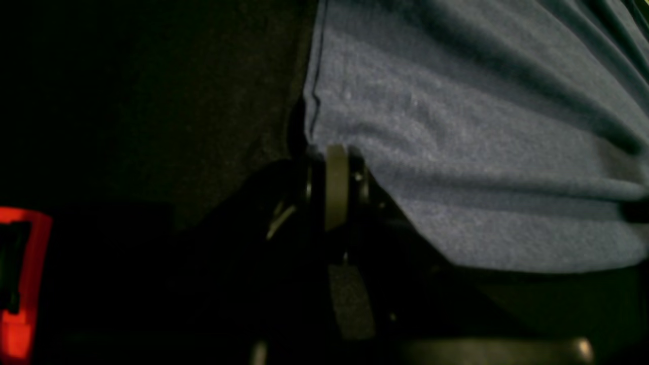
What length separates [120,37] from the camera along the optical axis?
124 millimetres

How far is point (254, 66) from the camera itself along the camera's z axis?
140mm

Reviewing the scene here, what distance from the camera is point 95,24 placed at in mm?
122

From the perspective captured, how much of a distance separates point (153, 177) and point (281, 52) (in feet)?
0.293

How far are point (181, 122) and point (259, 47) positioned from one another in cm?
5.7

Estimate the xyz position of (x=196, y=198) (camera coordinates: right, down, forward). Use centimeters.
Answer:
(-5.7, 0.6, 11.7)

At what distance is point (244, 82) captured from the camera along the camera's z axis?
13.6 cm

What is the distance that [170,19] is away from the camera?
133mm

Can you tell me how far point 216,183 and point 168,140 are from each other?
27 mm

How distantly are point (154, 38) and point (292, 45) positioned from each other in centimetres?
6.6

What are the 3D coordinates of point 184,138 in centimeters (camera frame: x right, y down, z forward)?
(-6.4, -2.1, 12.1)

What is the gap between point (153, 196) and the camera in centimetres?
11.2

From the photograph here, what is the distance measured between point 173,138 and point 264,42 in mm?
70

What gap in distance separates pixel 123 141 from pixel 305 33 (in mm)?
105

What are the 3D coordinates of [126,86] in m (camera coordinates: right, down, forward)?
(-0.089, -0.043, 0.119)

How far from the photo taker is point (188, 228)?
11.4 cm

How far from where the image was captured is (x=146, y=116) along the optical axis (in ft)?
0.389

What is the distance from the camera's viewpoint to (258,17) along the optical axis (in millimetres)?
149
